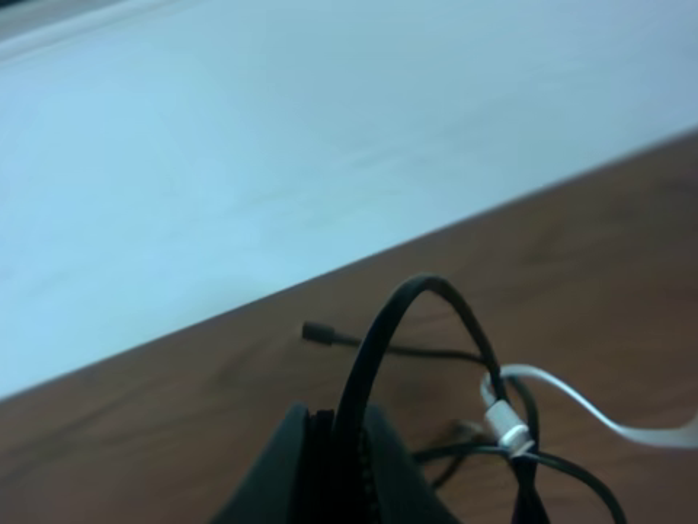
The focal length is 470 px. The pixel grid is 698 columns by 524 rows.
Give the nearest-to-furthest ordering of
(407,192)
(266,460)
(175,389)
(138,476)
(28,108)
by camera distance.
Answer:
(266,460) → (28,108) → (138,476) → (175,389) → (407,192)

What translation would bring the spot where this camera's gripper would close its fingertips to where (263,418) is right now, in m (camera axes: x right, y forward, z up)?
(-0.086, 0.398, -0.130)

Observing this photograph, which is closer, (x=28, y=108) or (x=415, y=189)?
(x=28, y=108)

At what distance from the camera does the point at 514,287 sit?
0.558 metres

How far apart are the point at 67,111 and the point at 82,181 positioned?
0.224 feet

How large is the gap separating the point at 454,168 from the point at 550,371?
26.6 centimetres

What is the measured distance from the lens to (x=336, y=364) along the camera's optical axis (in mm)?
525

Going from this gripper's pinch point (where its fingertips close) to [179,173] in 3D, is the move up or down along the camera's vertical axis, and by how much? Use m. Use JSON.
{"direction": "up", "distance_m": 0.123}

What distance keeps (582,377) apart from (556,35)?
0.370 meters

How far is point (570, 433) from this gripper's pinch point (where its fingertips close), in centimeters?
41.1

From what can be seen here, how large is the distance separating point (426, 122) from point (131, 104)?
31.0cm

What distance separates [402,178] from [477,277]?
0.151 metres

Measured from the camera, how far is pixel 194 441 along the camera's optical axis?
19.22 inches

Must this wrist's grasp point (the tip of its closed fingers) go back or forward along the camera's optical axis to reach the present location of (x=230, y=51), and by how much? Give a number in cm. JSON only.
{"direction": "forward", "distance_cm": 32.7}

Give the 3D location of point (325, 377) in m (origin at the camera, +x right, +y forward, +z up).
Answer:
(-0.026, 0.516, -0.126)

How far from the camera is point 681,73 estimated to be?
628 millimetres

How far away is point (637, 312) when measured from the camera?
506mm

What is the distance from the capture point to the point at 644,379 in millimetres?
454

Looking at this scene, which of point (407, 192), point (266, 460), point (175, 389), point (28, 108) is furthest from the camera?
point (407, 192)

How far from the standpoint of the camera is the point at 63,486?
0.476 meters

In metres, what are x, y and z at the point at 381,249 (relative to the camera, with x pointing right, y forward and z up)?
(0.044, 0.640, 0.017)

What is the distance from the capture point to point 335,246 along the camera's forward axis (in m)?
0.607

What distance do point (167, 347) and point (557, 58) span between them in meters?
0.579

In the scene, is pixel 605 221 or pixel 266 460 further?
pixel 605 221

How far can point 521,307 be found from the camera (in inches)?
21.06

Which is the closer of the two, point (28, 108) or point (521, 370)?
point (28, 108)

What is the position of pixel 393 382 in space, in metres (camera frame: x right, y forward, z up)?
(0.046, 0.498, -0.126)
